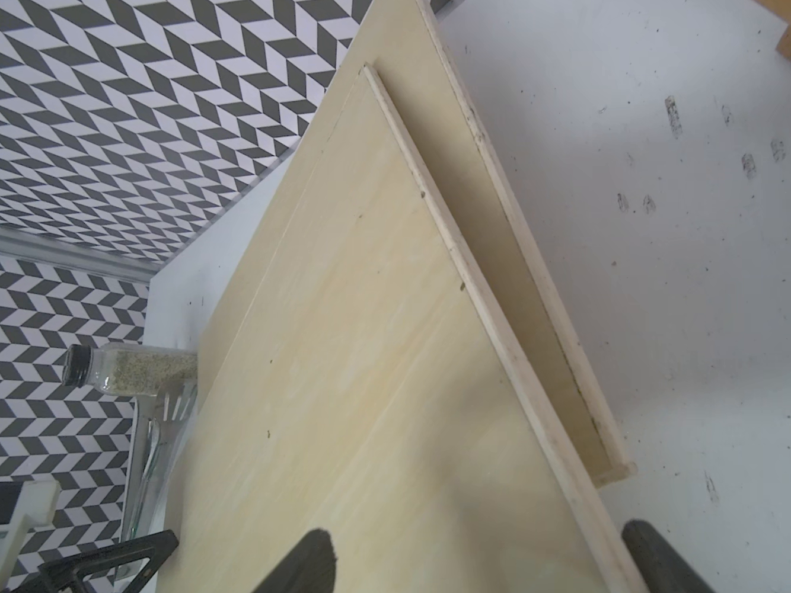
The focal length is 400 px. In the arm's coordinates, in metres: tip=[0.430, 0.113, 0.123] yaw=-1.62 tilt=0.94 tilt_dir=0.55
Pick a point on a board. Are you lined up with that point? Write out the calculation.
Board: pixel (395, 42)
Going straight down, the gripper lands at: (477, 538)
Gap right in the image ≈ -0.044 m
Gap up in the image ≈ 0.188 m
Image right, in the arm's axes = (cos(yaw), sin(yaw)) = (cos(-1.62), sin(-1.62)) = (-0.049, -0.999)
Image up, in the arm's axes = (-sin(yaw), cos(yaw)) = (0.999, -0.049)
Move = gap right × image right + gap up × image up = -0.044 × (-0.049, -0.999) + 0.188 × (0.999, -0.049) = (0.190, 0.035) m
Target = tip + move = (0.430, 0.113) + (0.190, 0.035) = (0.620, 0.148) m
Length of the move = √(0.190² + 0.035²) = 0.193 m
Lined up (within 0.02 m)? 0.193 ≥ 0.02, so no
